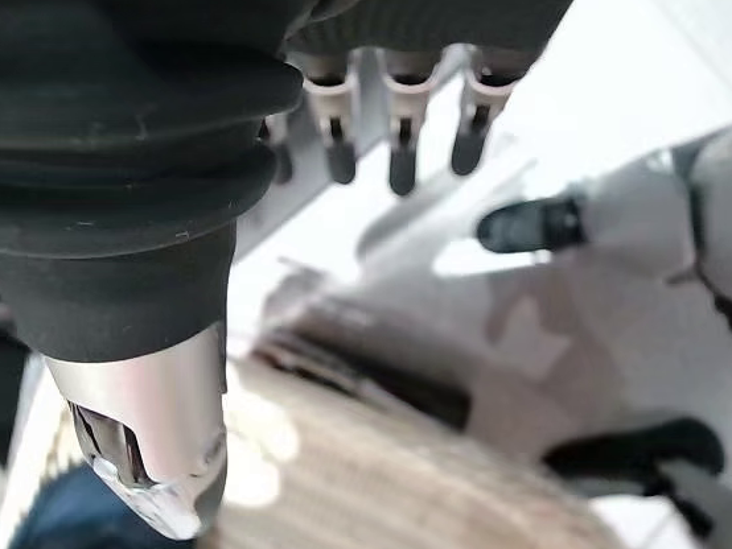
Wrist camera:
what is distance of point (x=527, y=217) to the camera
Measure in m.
around 0.494 metres
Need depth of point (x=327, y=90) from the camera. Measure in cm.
around 15.5 centimetres
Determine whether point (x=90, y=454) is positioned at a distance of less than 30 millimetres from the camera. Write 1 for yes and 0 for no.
0
